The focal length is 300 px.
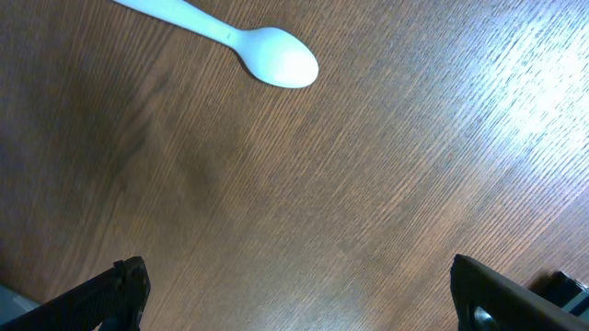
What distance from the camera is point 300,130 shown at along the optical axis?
21.0 cm

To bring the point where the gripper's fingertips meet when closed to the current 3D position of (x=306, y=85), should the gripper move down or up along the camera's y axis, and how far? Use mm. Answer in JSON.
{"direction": "up", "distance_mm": 88}

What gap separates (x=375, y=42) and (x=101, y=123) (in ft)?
0.681

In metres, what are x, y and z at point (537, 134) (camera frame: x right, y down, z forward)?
(0.160, -0.019, 0.192)

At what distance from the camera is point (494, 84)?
0.613 ft

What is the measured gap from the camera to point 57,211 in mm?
255

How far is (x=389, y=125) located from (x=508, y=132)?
7.6 cm

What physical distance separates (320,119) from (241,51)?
0.225 feet

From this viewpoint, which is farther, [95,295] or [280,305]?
[280,305]

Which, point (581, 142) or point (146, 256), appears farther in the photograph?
point (146, 256)

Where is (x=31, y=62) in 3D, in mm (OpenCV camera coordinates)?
(-193, -75, 219)

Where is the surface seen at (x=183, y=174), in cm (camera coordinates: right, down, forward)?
(-8.4, 0.8, 23.1)

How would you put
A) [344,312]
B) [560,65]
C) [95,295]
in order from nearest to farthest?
[95,295]
[560,65]
[344,312]

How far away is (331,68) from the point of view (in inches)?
7.72

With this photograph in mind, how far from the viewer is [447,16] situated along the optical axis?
17.9 centimetres

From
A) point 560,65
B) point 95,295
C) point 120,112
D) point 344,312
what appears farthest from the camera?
point 344,312

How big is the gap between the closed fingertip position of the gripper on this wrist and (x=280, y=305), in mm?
183

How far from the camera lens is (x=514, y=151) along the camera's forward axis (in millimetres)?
197

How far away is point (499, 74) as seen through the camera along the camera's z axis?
0.606ft

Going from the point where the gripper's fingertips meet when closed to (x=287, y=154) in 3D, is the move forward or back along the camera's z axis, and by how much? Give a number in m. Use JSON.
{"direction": "forward", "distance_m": 0.122}

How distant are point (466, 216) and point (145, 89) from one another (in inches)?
9.78

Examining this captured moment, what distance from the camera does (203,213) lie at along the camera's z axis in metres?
0.239

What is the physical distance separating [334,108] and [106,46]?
166 mm

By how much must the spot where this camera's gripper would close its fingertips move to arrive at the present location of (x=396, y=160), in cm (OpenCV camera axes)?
(7.3, -3.8, 11.3)

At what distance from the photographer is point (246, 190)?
0.749 ft

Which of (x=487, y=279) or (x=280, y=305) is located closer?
(x=487, y=279)

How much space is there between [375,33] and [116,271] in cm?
18.4
